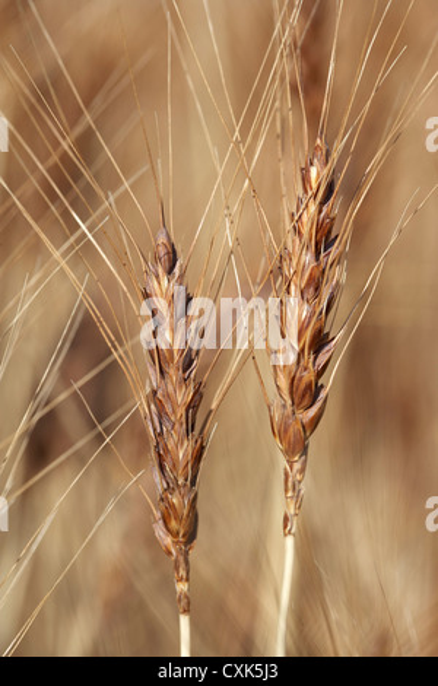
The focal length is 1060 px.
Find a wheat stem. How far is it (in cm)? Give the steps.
Pixel: (285, 594)
Edge pixels: (279, 656), (291, 534)
Span in the image = sqrt((291 - 279)^2 + (656 - 534)^2) = 123 px
Physical span ≈ 2.4 cm
Depth = focal length * physical span / span in the image = 1060 * 2.4 / 123 = 20.7 cm
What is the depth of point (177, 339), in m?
0.202
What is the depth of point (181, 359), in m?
0.202
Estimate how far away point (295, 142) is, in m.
0.273
